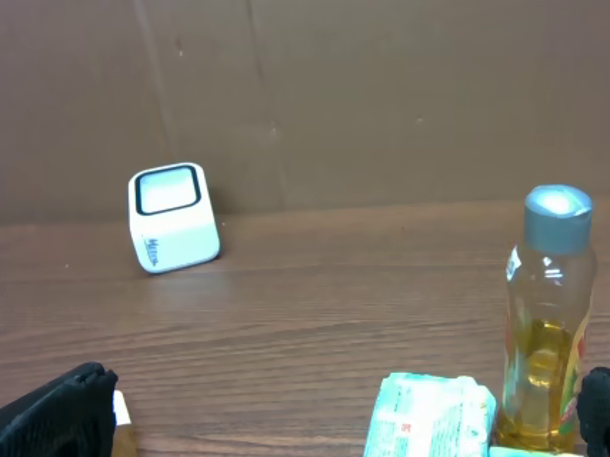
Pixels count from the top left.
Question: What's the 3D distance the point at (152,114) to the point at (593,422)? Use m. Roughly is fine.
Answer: Approximately 0.65 m.

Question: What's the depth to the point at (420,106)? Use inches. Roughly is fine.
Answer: Its depth is about 22 in.

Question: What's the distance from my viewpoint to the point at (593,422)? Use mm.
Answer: That's 85 mm.

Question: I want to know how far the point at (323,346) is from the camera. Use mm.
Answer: The depth is 391 mm.

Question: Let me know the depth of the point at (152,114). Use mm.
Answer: Estimated at 647 mm.

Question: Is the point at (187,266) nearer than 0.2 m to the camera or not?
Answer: no

